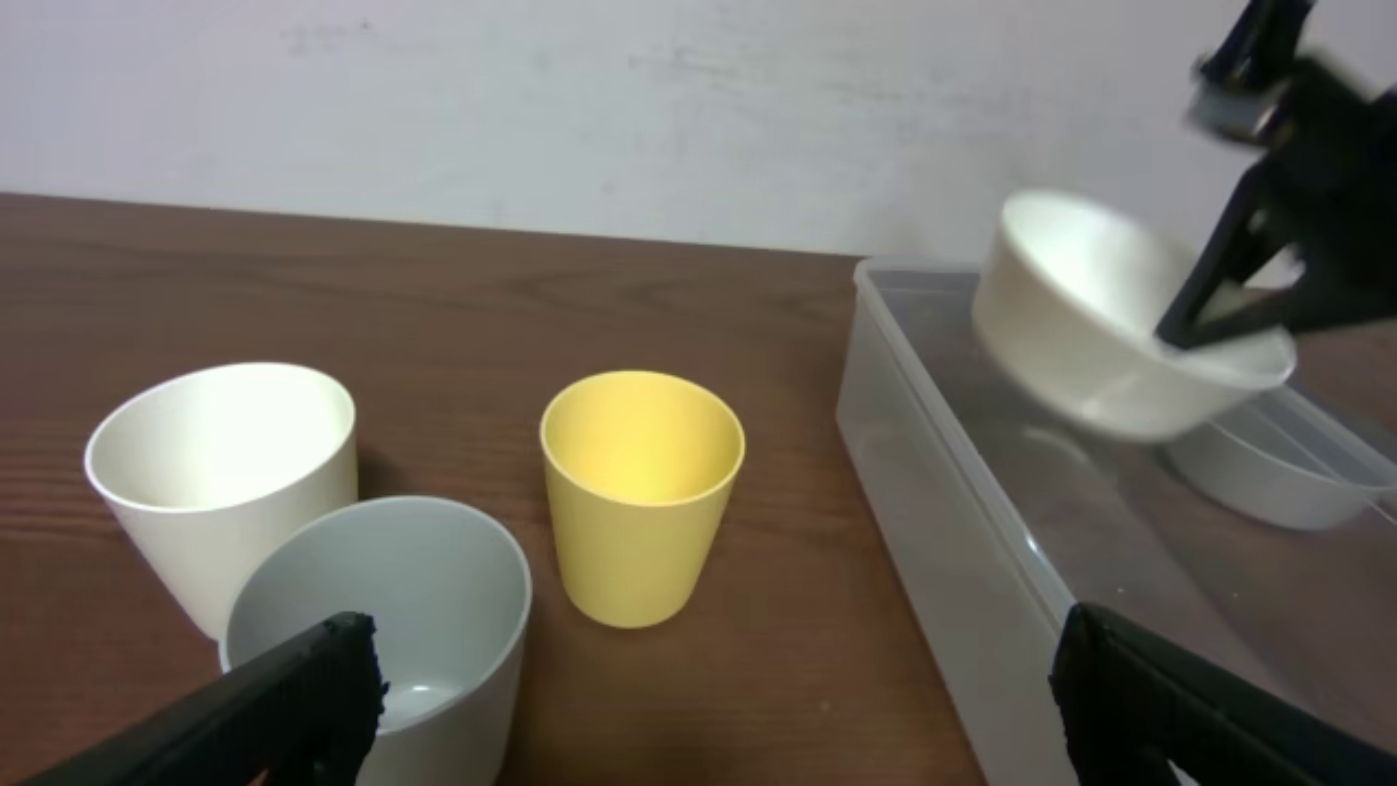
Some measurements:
Moving the yellow cup near (x=642, y=437) over to the container near (x=1238, y=588) requires a horizontal shift in the frame to the right.
In the photo, the white bowl near (x=1055, y=337) appears, relative to the yellow cup near (x=642, y=437), more to the right.
With respect to the white cup near (x=221, y=455), the container near (x=1238, y=588) is positioned to the right in the frame.
For the yellow cup near (x=642, y=437) versus the container near (x=1238, y=588) in the camera frame, the vertical direction is up.
Sliding the container near (x=1238, y=588) over to the white cup near (x=221, y=455) would move it in the image in this vertical direction: up.
